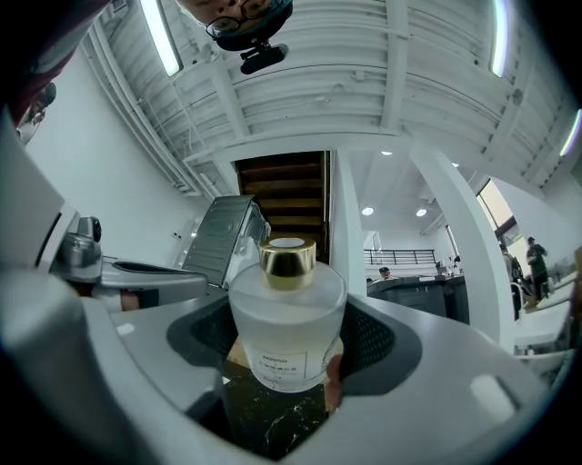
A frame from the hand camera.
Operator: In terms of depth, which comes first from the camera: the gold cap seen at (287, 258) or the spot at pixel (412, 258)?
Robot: The gold cap seen at (287, 258).
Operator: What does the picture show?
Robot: A fisheye view of a gripper at a clear bottle with a gold cap, in a white room with people in the background.
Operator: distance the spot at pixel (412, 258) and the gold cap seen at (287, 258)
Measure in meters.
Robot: Roughly 7.41 meters.
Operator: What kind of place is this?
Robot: It is a bright indoor space with white walls and a high white ceiling with exposed beams.
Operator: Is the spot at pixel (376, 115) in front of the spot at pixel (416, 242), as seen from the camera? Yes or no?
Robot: Yes.
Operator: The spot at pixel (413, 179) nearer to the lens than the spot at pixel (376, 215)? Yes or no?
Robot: Yes.
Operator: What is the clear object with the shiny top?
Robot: A glass bottle
